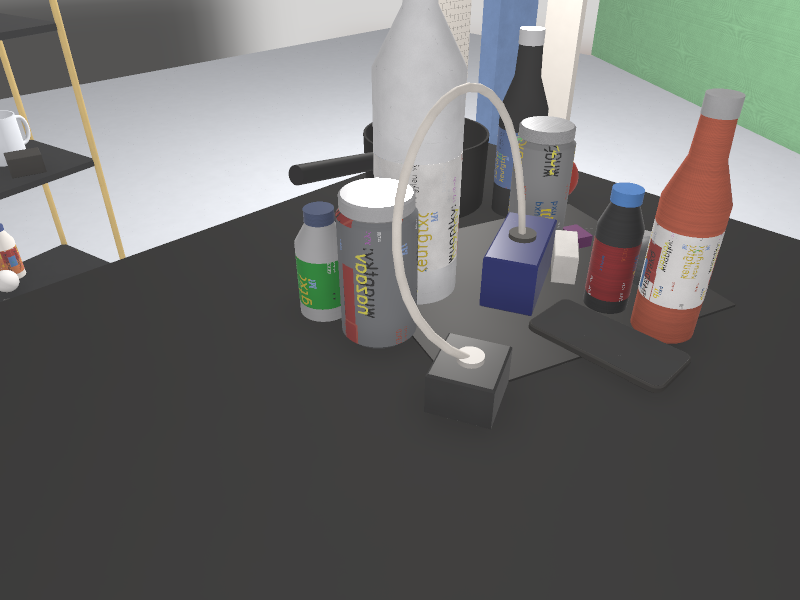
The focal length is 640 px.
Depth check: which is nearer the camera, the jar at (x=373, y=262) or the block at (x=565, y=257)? The jar
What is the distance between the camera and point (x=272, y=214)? About 86.6 cm
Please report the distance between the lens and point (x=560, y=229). About 76.4 cm
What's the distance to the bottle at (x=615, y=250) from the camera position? About 62.3 cm
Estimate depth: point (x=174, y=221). About 270.8 cm
